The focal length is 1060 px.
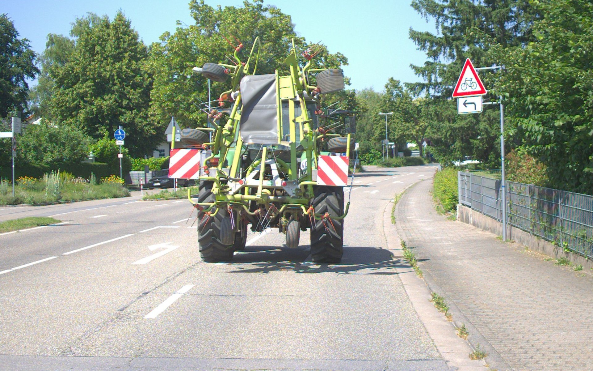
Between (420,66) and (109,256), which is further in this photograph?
(420,66)

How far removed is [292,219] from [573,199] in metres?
4.18

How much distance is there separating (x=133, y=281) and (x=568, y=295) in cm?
582

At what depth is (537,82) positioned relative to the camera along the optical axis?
14.8 m

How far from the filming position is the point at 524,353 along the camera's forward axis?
8641 millimetres

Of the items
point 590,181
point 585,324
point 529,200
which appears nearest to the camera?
point 585,324

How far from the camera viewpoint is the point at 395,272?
15.7 metres

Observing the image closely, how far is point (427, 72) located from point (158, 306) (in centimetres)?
4230

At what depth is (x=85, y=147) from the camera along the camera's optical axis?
67.3 meters

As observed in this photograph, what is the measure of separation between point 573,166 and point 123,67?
62.9 metres

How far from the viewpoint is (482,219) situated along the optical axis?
25.7m

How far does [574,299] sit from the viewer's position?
468 inches

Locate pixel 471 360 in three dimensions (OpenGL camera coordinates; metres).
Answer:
(1.44, -1.44, -8.61)

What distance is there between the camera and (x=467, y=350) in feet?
29.6

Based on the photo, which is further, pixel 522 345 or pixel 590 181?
pixel 590 181

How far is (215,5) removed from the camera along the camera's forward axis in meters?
61.3

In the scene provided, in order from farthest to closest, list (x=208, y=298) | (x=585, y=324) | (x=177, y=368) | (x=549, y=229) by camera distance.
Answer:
1. (x=549, y=229)
2. (x=208, y=298)
3. (x=585, y=324)
4. (x=177, y=368)

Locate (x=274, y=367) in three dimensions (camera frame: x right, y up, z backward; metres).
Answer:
(-0.15, -1.44, -8.27)

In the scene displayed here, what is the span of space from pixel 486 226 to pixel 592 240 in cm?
1084

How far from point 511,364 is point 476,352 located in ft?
2.77

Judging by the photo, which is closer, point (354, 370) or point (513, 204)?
point (354, 370)

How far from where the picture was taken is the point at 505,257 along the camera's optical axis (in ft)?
56.8

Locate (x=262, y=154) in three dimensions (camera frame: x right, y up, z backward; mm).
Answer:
(-507, 426, -16814)
